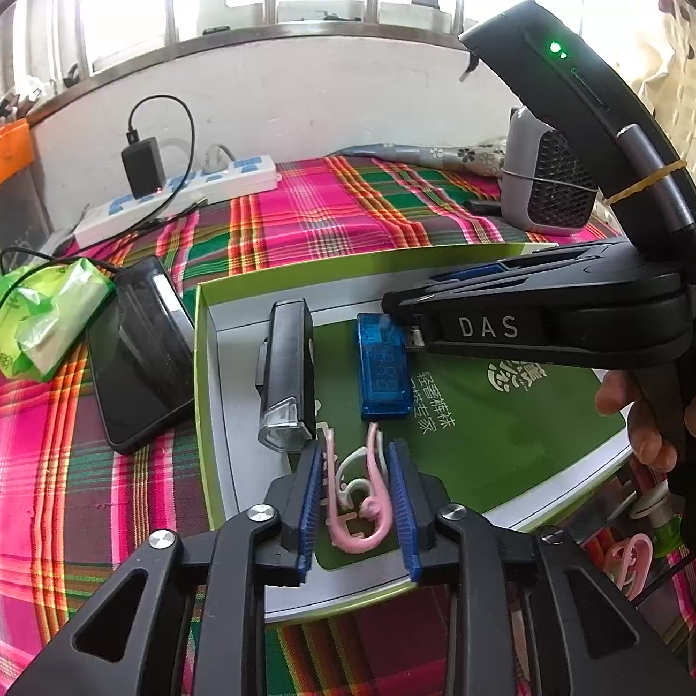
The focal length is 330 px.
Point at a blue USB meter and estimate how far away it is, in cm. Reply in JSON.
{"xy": [383, 367], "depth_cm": 14.3}
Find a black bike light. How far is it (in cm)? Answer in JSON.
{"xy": [286, 369], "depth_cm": 12.6}
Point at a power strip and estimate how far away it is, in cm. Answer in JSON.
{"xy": [181, 192], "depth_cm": 28.8}
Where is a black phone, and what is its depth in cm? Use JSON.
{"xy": [139, 348], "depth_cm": 16.7}
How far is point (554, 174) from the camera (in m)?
0.224
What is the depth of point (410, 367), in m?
0.164
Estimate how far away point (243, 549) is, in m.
0.063
